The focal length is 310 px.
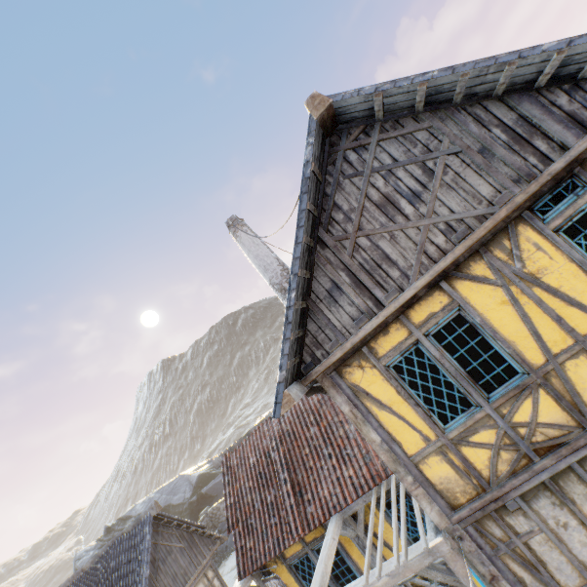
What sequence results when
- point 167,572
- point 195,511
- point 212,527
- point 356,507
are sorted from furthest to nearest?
point 195,511, point 212,527, point 167,572, point 356,507

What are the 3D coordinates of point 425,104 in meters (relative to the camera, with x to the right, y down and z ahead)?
(1.92, -2.74, 4.58)

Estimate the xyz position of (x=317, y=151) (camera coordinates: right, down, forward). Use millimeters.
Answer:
(365, -2138, 4728)

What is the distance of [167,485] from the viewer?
29427 millimetres

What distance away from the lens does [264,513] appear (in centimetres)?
937

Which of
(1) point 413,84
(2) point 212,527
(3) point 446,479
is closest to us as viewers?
(1) point 413,84

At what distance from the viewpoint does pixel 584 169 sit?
429 centimetres

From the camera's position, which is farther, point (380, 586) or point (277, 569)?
point (277, 569)

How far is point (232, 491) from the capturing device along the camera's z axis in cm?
1041

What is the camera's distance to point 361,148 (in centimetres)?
496

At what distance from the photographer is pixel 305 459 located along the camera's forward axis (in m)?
9.43

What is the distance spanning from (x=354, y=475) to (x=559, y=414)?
5.26m

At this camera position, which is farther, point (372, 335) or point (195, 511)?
point (195, 511)

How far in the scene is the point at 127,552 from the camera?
1141 centimetres

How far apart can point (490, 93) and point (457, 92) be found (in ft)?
1.79

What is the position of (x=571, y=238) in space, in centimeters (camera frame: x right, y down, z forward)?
(381, -75, 432)

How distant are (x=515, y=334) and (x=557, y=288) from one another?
83cm

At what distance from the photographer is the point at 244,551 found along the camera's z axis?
9.05 meters

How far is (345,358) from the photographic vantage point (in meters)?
5.20

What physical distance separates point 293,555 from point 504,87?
1138cm

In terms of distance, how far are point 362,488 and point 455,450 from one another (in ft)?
13.3

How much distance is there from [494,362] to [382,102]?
4057 millimetres
